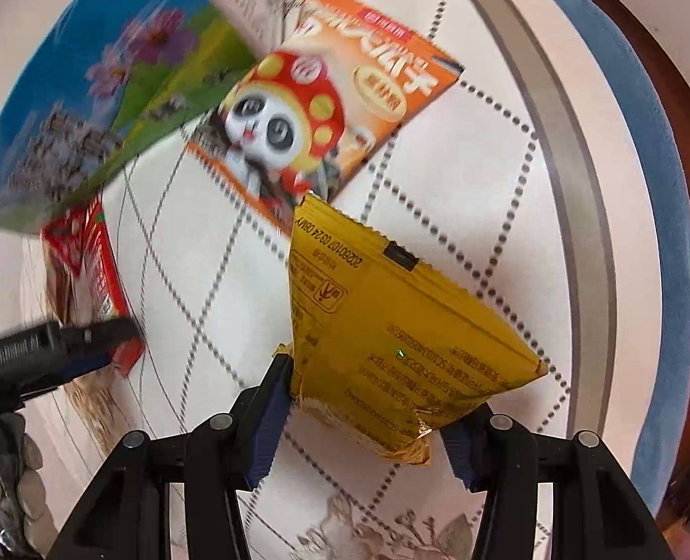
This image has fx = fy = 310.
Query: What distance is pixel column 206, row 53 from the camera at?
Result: Approx. 11.1 centimeters.
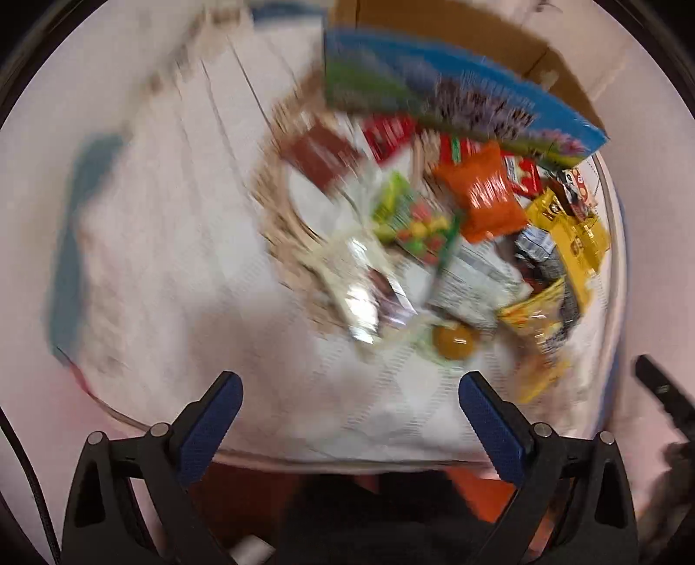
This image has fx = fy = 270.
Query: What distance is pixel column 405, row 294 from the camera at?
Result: Approx. 24.3 centimeters.
